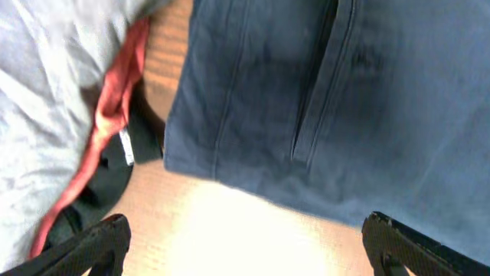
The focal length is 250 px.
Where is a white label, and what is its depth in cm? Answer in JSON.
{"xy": [126, 148], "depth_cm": 20.0}
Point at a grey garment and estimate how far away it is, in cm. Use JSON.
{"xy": [46, 92], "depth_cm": 18.4}
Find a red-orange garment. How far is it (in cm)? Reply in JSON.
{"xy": [115, 100], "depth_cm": 18.9}
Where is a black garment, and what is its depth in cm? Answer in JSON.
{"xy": [108, 175], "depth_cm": 21.2}
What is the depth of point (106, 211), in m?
0.221
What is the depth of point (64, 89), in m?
0.172
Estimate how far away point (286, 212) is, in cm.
21.2
